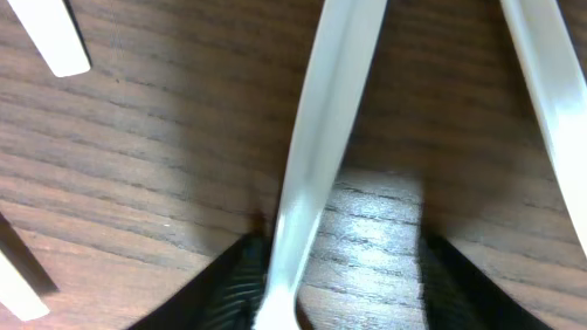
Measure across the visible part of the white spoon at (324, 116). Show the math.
Real size ≈ 1.2 cm
Edges: (298, 109), (352, 124)
Apparent size = √((352 − 298)² + (124 − 109)²) = 56 px
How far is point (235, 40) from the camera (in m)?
0.076
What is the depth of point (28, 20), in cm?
7.5
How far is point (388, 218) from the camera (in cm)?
9.2
